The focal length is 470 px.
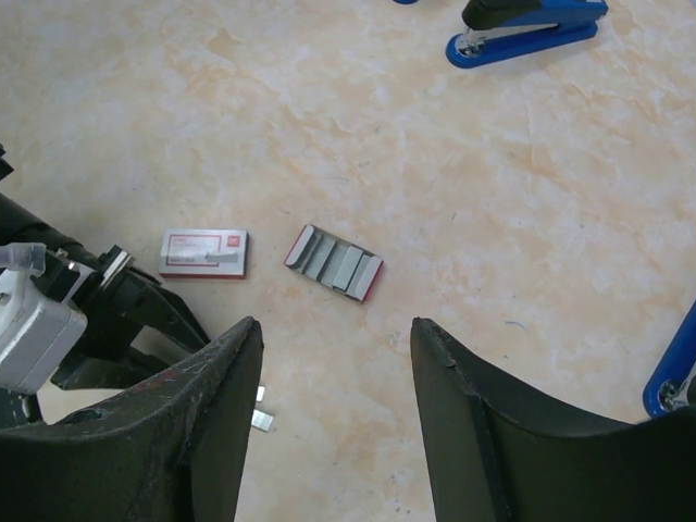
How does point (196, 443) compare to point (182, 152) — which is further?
point (182, 152)

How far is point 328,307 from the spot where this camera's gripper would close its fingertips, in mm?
230

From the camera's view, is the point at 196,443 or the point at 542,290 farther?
the point at 542,290

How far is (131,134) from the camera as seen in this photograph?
0.426 metres

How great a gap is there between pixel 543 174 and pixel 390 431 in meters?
0.257

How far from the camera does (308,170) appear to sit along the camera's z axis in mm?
416

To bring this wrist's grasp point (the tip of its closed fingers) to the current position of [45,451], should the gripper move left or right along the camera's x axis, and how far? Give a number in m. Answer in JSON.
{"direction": "left", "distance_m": 0.025}

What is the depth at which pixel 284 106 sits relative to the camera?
0.437m

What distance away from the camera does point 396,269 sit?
0.388 m

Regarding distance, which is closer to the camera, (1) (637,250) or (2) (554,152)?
(1) (637,250)

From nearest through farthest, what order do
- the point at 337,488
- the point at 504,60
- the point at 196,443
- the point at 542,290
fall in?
the point at 196,443 < the point at 337,488 < the point at 542,290 < the point at 504,60

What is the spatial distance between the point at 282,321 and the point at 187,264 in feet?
0.289

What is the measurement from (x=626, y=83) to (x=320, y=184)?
0.313 m

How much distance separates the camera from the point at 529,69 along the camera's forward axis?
0.452 metres

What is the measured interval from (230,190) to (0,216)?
17.7cm

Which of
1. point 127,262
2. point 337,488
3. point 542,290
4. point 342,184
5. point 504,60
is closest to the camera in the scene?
point 127,262

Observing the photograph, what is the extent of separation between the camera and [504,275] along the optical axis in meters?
0.387

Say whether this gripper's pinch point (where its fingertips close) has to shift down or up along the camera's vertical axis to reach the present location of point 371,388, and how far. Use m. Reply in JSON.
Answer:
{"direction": "down", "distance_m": 0.076}

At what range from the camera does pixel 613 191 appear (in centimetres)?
41.2

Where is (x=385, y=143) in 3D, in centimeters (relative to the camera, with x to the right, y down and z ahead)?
(3.4, -10.6, 42.5)

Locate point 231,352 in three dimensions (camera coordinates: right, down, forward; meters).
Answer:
(-0.028, 0.022, 0.111)

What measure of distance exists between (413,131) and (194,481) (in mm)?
390

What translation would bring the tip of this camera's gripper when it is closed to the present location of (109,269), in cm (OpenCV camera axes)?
(-13.2, -1.7, 11.6)

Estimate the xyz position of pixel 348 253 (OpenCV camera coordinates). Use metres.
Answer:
(0.000, -0.006, 0.383)

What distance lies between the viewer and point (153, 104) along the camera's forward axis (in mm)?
436

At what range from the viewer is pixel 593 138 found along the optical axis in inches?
16.88

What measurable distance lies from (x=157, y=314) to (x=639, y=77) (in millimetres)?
481
